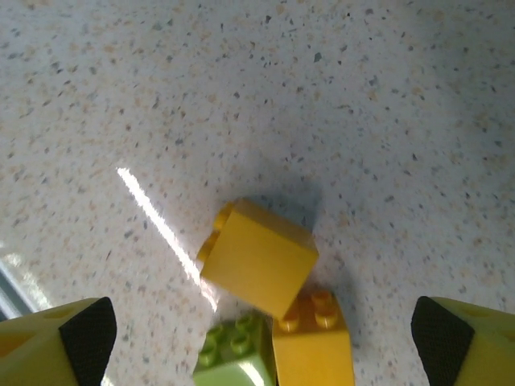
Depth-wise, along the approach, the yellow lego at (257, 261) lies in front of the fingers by 1.2 inches.
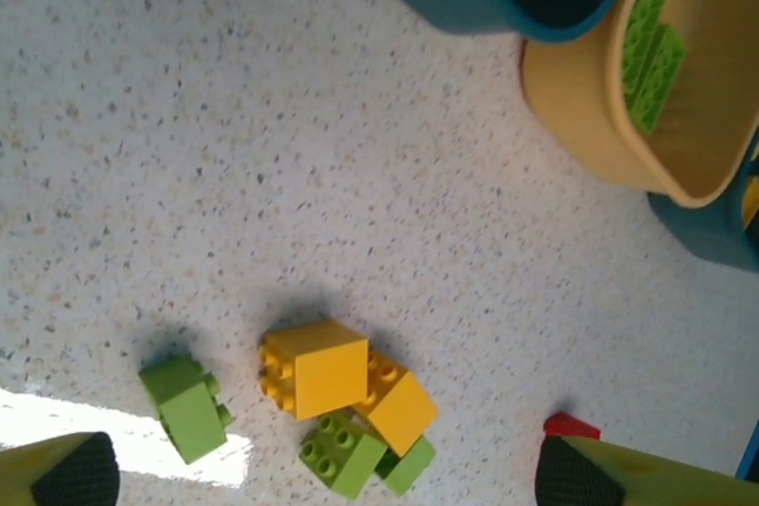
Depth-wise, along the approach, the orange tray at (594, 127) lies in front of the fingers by 8.5 inches.
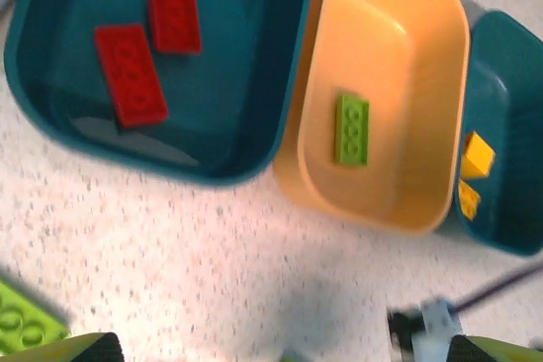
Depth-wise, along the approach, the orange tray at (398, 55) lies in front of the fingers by 14.7 inches.
